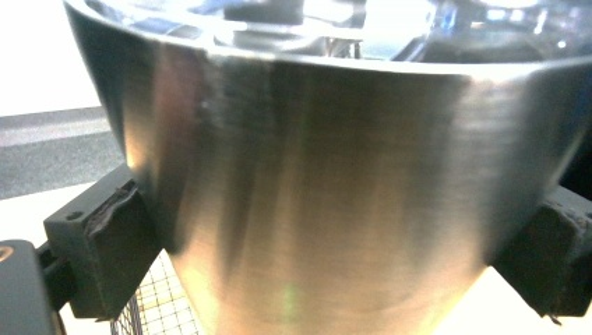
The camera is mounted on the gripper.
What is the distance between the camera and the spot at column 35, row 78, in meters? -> The camera is 1.244 meters from the spot at column 35, row 78.
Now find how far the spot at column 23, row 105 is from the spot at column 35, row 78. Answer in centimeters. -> That's roughly 14.8 centimeters.
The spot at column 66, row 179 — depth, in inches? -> I'd estimate 44.9 inches.
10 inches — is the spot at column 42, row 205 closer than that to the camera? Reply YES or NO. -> NO
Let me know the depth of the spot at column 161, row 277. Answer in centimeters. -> The camera is 31.0 centimeters from the spot at column 161, row 277.
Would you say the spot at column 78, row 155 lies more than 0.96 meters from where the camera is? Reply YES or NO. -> YES
